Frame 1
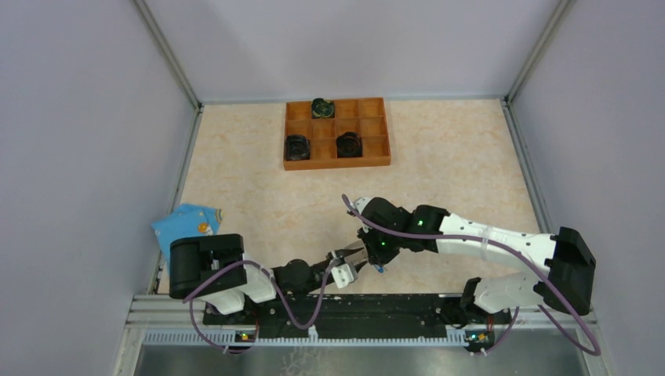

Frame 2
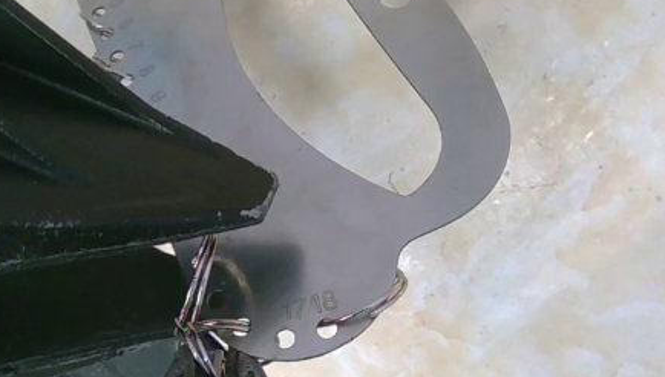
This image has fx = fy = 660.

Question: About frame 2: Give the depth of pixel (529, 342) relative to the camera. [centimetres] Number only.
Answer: 24.0

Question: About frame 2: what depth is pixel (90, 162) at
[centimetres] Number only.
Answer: 11.0

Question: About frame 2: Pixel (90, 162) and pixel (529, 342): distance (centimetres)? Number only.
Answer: 18.1

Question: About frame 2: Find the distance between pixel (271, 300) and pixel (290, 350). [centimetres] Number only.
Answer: 1.1

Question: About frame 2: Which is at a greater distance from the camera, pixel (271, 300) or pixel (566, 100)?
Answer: pixel (566, 100)

